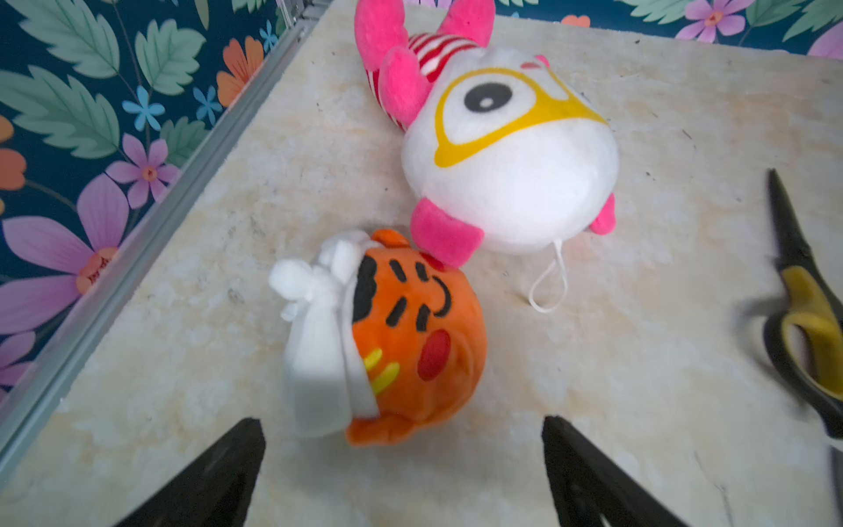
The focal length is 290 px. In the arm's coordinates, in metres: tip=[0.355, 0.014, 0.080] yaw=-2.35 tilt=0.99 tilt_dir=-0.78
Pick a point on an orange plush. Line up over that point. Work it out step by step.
Orange plush: pixel (384, 355)
Spot straight below the gripper: (408, 435)
Error right in the image ≈ -0.010 m
Error up in the image ≈ 0.026 m
Image right, in the arm's axes = (cos(yaw), sin(yaw)) = (cos(-2.35), sin(-2.35)) = (-0.703, -0.711)
Image up, in the arm's axes = (-sin(yaw), cos(yaw)) = (0.711, -0.703)
Move = error right × image right + error up × image up = -0.010 × (-0.703, -0.711) + 0.026 × (0.711, -0.703) = (0.026, -0.011) m
Target = tip + move = (0.355, 0.014) + (0.026, -0.011) = (0.381, 0.003) m
Distance to move = √(0.026² + (-0.011)²) = 0.028 m
Lined up before the move (within 0.02 m)? 0.028 ≥ 0.02, so no
